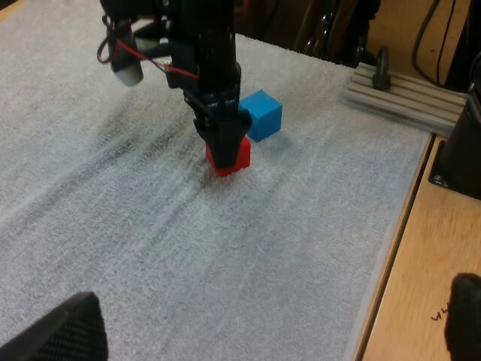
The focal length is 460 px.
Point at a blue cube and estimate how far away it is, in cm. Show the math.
Pixel: (264, 109)
Opposite edges: (252, 94), (271, 133)
Size in pixels = sqrt((271 - 252)^2 + (133 - 94)^2) = 43 px
Physical size ≈ 5.2 cm
Depth = focal length * physical size / size in pixels = 460 * 5.2 / 43 = 55.6 cm
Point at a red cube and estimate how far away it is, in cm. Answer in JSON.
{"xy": [243, 162], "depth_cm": 51.9}
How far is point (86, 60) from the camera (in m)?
0.65
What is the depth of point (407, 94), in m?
0.60
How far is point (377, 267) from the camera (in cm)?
44.2
